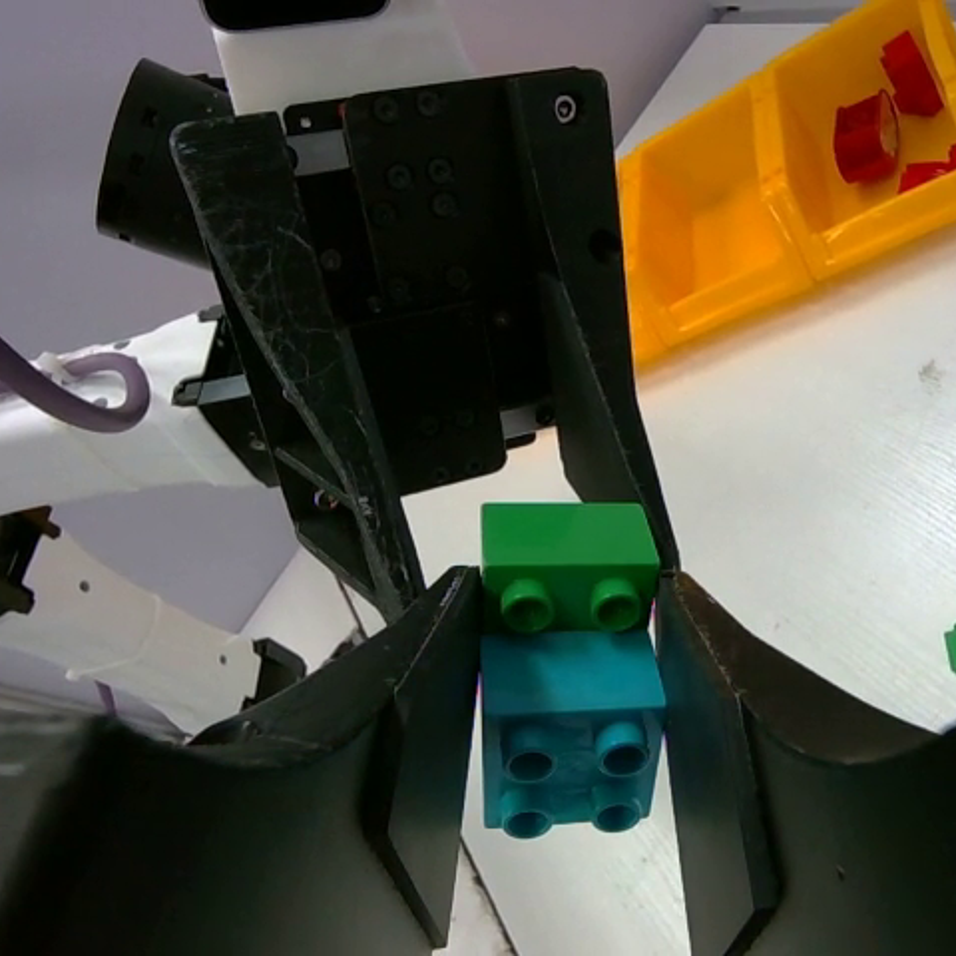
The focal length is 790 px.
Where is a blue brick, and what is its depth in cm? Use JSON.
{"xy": [572, 698], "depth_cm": 13.0}
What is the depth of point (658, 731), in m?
0.13
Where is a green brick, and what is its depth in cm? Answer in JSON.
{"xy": [564, 566], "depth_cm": 13.8}
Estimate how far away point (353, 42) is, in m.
0.18
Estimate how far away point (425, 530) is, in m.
0.76
